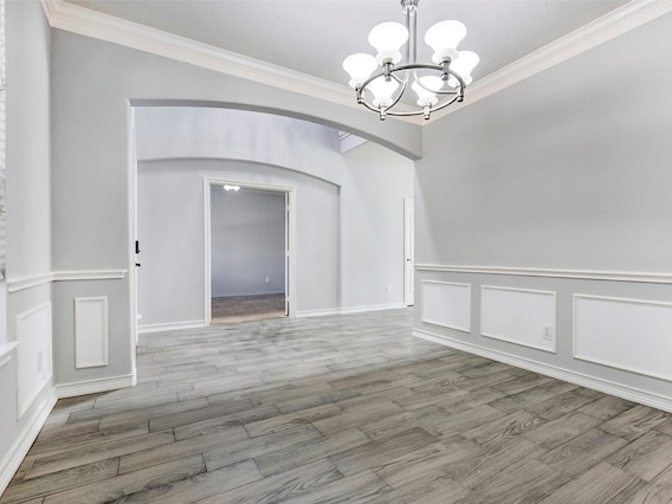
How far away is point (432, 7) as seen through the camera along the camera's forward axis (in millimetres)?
2252

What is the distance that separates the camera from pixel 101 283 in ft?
8.31

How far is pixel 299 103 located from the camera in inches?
127

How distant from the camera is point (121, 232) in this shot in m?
2.59

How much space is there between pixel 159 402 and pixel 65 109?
6.99ft

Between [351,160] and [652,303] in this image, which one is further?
[351,160]

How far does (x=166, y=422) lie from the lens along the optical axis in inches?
81.2

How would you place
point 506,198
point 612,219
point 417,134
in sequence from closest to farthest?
point 612,219 < point 506,198 < point 417,134

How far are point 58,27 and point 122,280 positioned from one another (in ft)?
5.89

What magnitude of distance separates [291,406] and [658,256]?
2.62 metres

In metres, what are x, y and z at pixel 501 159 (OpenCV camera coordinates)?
(1.55, -0.87, 3.15)

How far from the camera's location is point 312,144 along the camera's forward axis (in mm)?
5654

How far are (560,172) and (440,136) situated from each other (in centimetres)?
137

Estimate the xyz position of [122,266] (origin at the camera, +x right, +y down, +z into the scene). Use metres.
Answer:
(-1.60, 0.11, 2.59)

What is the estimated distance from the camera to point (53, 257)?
7.84 ft

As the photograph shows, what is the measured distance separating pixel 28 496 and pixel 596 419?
294cm

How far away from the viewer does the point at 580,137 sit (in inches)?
102

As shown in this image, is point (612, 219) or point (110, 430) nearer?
point (110, 430)

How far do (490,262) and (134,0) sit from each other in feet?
11.4

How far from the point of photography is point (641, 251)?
2.28 metres

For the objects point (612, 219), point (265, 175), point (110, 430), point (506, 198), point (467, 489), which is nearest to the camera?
point (467, 489)

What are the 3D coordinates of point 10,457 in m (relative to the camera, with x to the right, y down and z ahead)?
(-1.46, 0.92, 1.56)
